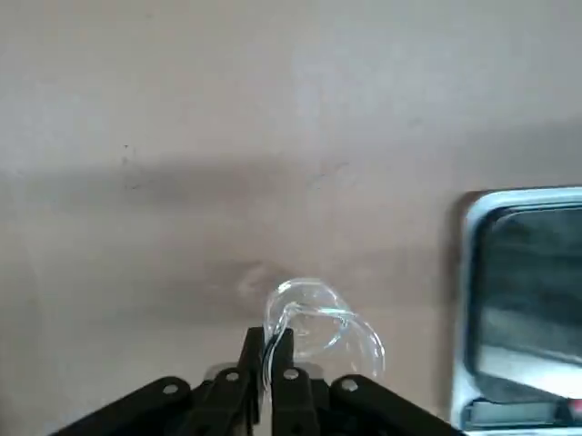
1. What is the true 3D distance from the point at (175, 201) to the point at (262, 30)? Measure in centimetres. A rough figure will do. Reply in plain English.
distance from the point at (175, 201) to the point at (262, 30) is roughly 12 cm
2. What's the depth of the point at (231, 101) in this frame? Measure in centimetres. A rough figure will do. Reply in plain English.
The point at (231, 101) sits 23 cm from the camera.
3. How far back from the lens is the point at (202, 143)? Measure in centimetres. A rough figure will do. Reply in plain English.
The depth of the point at (202, 143) is 23 cm.
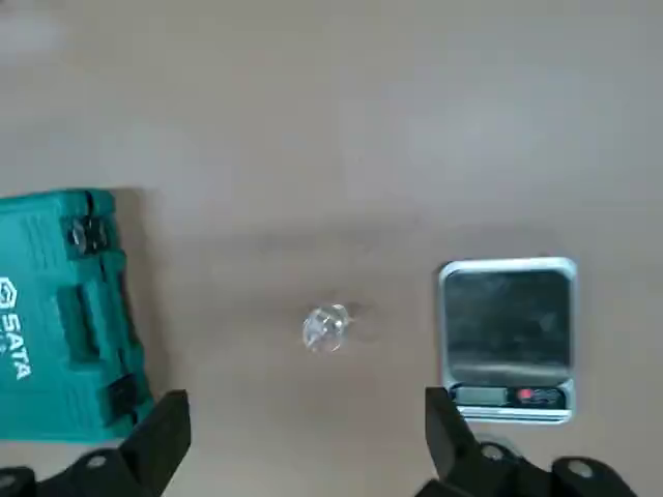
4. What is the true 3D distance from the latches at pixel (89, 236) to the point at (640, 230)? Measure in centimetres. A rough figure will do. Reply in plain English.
distance from the latches at pixel (89, 236) to the point at (640, 230) is roughly 65 cm
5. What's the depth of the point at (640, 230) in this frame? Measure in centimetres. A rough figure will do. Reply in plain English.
The point at (640, 230) sits 43 cm from the camera.
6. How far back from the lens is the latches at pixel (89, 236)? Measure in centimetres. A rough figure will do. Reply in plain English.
The depth of the latches at pixel (89, 236) is 52 cm.
